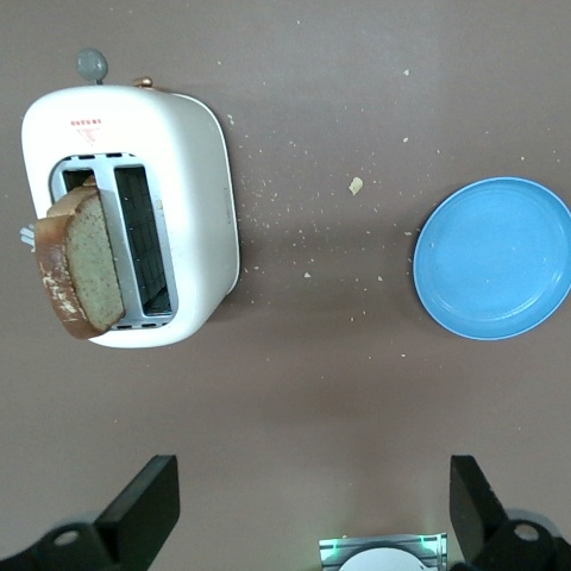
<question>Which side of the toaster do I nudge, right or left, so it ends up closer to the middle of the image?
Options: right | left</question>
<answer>left</answer>
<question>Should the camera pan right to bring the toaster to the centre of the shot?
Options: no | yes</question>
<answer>no</answer>
